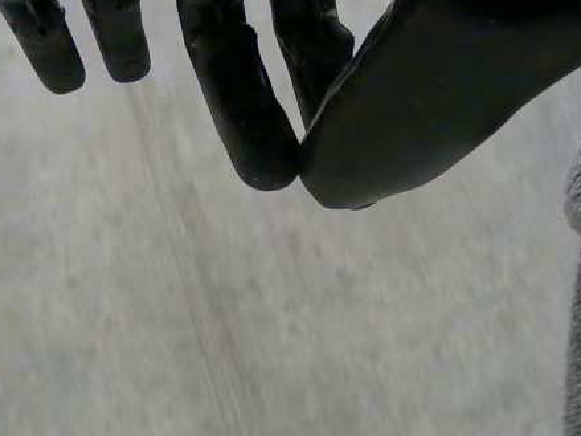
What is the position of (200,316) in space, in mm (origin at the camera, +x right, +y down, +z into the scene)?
(-112, 122, 642)

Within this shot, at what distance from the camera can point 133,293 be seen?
2.042ft

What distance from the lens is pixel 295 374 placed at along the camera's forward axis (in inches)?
26.08

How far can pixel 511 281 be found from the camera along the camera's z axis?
2.671 ft

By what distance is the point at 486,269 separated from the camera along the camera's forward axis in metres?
0.804

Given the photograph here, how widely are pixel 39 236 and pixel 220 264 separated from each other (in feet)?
0.717

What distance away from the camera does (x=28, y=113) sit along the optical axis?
2.092 feet

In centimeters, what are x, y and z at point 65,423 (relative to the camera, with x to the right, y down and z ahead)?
(-24.8, 22.6, 56.1)

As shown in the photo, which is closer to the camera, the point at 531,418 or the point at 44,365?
the point at 44,365

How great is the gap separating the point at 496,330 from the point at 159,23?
66.6 centimetres

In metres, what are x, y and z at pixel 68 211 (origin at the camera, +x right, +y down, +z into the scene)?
(-0.269, -0.008, 0.623)

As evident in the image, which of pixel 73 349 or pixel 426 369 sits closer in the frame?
pixel 73 349

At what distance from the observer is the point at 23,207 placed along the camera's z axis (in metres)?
0.607

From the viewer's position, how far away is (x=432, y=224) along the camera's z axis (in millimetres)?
793

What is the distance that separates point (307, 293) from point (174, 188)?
22.4 cm

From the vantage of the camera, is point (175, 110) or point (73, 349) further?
point (175, 110)

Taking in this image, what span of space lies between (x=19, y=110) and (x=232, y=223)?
0.298 m

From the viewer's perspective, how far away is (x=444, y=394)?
0.724m

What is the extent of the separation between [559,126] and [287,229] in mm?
565

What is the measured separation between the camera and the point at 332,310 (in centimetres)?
70.3

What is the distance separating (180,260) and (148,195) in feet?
0.304
